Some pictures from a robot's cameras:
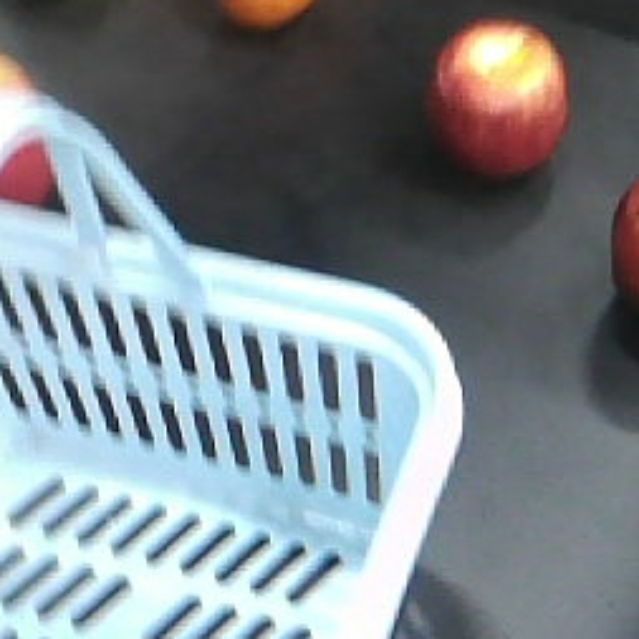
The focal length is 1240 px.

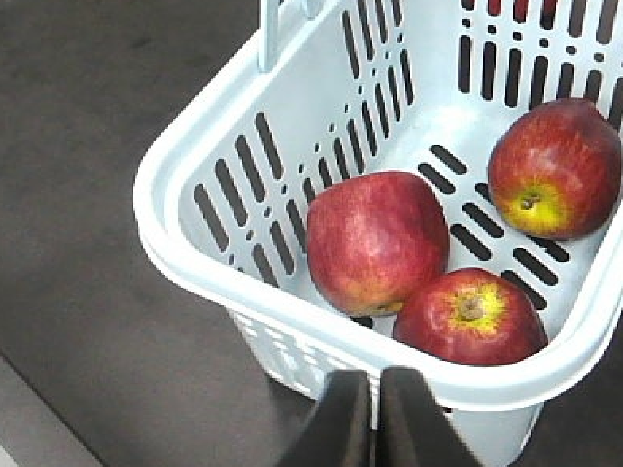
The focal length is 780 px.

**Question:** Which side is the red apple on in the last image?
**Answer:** right

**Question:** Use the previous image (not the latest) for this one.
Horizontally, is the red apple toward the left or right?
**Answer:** right

